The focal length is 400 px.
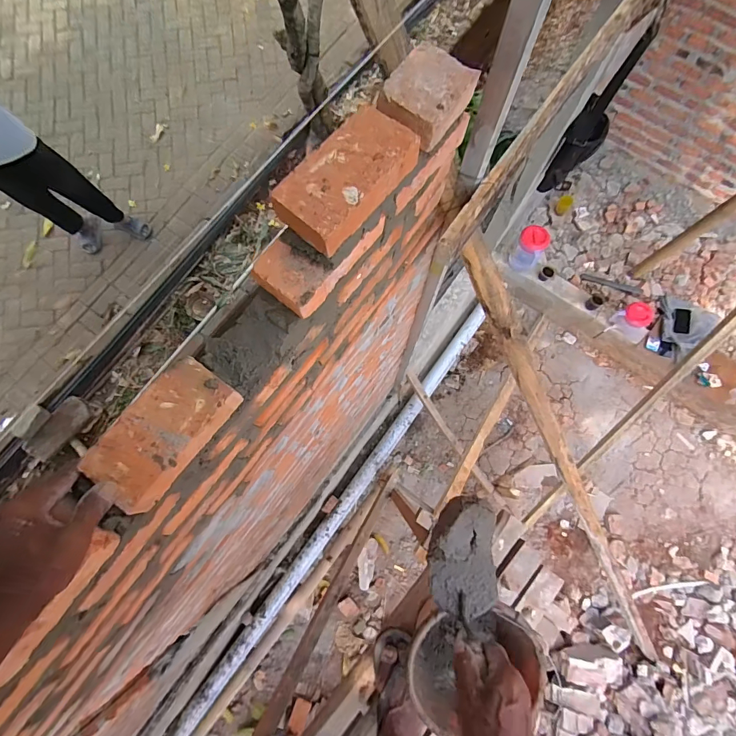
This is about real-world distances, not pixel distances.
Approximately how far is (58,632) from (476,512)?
18.58 inches

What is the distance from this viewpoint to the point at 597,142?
1.54m

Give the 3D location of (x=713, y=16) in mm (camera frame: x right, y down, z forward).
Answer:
(1521, -1549, 1770)

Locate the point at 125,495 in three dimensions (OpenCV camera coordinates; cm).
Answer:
(-23.7, 12.5, 39.3)

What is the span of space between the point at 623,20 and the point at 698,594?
2.60m

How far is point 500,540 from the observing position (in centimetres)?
91.0

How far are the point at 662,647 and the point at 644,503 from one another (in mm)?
691

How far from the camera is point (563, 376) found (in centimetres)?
246.5

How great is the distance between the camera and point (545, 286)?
92.46 inches

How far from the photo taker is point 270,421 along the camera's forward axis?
606mm

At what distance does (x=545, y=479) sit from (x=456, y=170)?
6.621ft

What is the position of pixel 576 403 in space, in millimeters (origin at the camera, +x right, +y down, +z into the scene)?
(1250, 211, 2413)

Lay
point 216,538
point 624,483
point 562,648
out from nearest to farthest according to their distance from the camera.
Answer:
1. point 216,538
2. point 562,648
3. point 624,483

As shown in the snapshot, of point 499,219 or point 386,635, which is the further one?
point 499,219

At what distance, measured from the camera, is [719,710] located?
6.145 ft

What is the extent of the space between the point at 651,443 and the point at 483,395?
3.181ft

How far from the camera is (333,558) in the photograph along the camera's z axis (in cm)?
158.7

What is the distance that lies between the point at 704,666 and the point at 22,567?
9.318 feet

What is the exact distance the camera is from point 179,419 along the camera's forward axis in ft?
1.36

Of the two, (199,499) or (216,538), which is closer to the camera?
(199,499)

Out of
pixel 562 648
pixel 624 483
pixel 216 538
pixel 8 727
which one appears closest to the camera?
pixel 8 727

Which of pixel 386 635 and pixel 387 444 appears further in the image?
pixel 387 444

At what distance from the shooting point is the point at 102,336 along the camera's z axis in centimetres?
236.4
